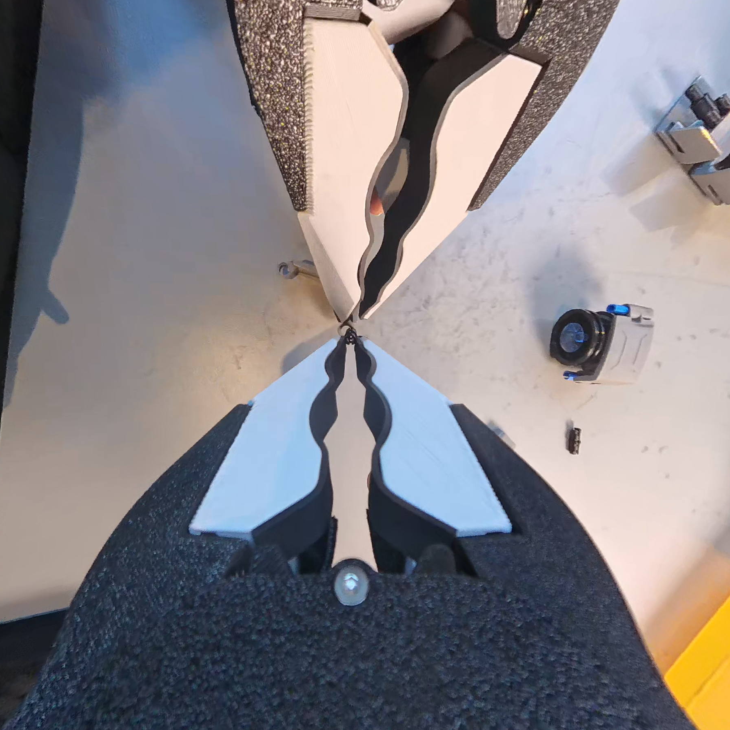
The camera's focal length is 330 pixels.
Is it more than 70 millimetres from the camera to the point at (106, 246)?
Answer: yes
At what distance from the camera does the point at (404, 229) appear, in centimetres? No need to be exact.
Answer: about 12 centimetres
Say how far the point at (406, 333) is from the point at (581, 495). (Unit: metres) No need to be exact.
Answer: about 0.16 metres
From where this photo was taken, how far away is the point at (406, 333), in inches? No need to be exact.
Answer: about 7 inches
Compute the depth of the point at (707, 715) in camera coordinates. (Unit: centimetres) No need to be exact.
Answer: about 20 centimetres
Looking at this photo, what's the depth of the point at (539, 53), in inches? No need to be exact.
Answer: about 3 inches
